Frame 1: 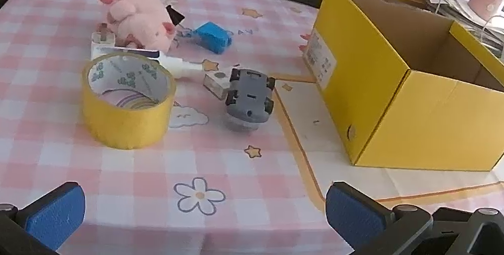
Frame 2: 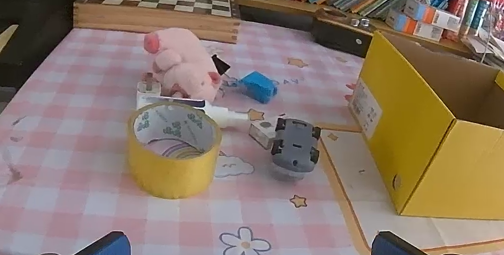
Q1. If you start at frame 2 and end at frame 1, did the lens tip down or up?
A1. down

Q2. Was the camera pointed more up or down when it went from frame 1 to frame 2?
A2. up

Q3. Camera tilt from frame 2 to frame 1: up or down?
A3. down

